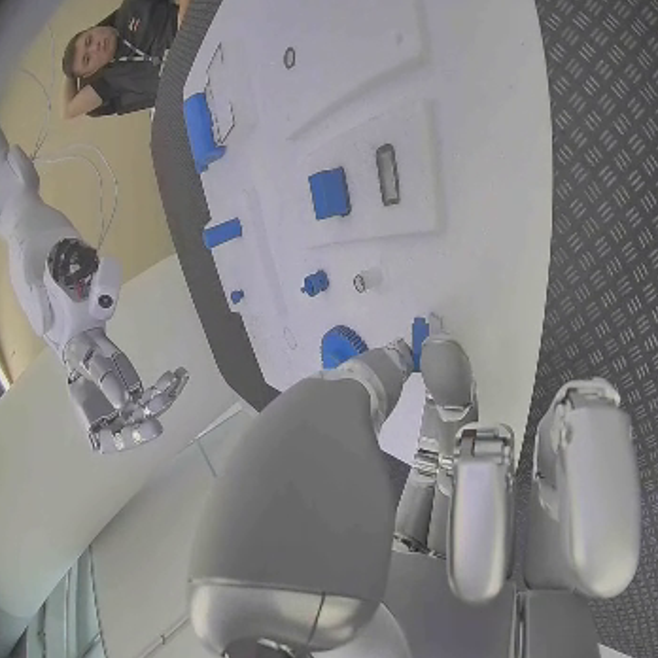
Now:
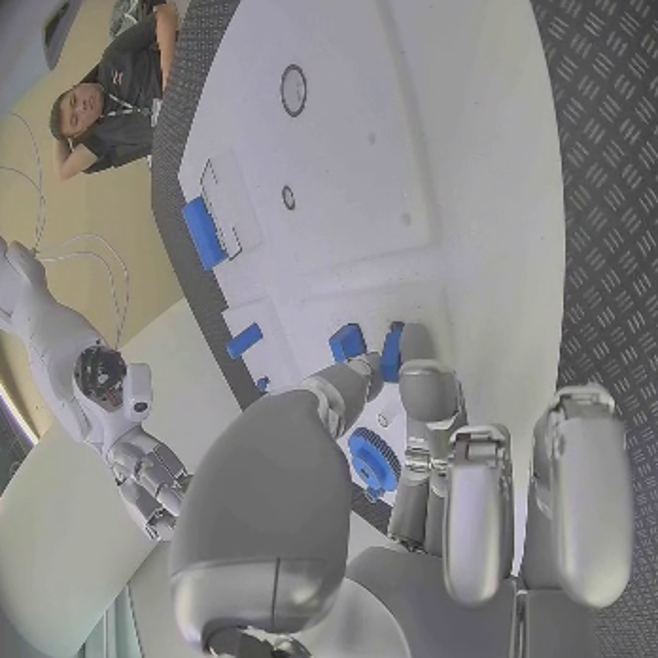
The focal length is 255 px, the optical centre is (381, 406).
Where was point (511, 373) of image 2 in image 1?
[505, 187]
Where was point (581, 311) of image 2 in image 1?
[573, 120]
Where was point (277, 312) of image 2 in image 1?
[260, 207]
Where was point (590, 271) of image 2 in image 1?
[577, 83]
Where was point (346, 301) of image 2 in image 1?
[333, 151]
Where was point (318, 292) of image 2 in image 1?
[305, 154]
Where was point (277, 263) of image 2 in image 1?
[267, 142]
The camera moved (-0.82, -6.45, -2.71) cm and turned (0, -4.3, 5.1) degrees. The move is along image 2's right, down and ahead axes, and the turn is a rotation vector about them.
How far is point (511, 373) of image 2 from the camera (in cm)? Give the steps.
Same point in image 1: (505, 187)
Lens distortion: too large to triangulate
Depth by eye ≈ 10.6 cm
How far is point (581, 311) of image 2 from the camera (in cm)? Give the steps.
Same point in image 1: (573, 120)
Lens distortion: too large to triangulate
Depth by eye ≈ 7.9 cm
